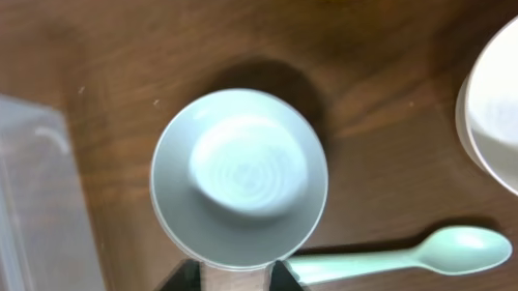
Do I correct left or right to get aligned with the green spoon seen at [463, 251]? right
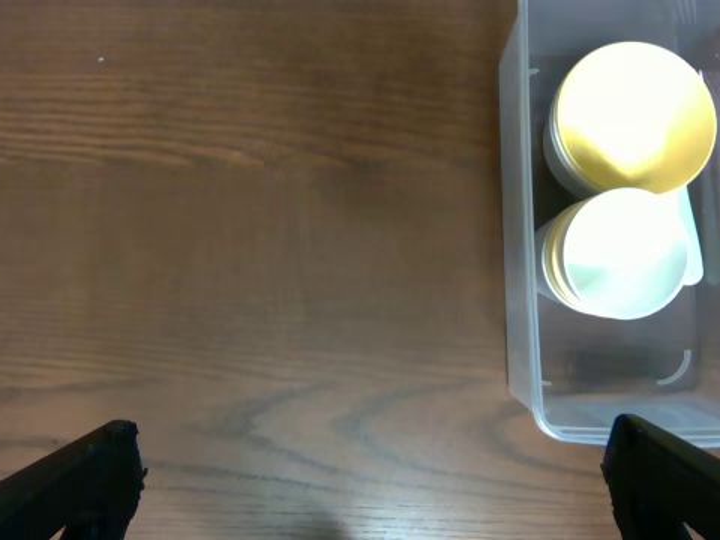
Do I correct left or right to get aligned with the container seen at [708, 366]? right
